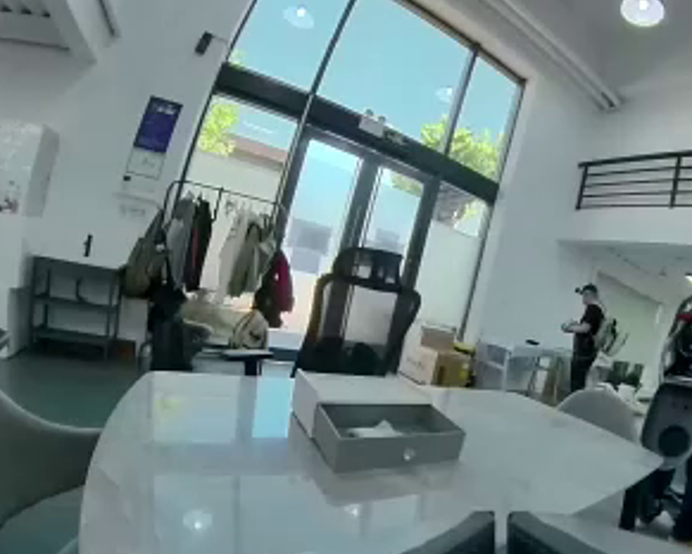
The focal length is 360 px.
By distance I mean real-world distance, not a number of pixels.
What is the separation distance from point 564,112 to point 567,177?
3.297 ft

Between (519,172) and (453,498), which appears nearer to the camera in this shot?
(453,498)

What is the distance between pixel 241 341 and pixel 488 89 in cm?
435.6

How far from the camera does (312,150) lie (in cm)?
394.3

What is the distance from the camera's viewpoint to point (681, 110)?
329.3cm

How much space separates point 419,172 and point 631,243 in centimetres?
288.2

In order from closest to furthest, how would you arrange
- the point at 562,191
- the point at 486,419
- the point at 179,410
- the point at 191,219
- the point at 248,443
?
the point at 248,443, the point at 179,410, the point at 486,419, the point at 191,219, the point at 562,191

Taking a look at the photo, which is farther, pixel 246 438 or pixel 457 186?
pixel 457 186

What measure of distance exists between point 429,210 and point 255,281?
223.4cm

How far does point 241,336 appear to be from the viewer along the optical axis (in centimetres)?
328.9

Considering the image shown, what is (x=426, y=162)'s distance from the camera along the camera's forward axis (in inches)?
169.30

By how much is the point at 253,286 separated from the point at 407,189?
2136mm

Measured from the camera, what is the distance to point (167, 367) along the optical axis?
2800 millimetres

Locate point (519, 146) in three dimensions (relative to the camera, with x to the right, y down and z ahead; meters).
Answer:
(2.170, -1.848, 4.379)

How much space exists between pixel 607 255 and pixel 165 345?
232.33 inches

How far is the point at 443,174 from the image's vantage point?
4.375 m

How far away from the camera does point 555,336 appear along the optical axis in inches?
183.36

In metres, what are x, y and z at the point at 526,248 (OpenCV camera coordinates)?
(2.382, -0.458, 4.472)

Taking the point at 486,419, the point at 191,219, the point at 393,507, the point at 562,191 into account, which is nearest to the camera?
the point at 393,507

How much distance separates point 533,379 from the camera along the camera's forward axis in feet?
14.312

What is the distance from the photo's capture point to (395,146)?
416.6 cm

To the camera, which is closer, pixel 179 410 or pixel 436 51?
pixel 179 410

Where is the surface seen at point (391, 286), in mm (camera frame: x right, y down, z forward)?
(191, 40, 1587)
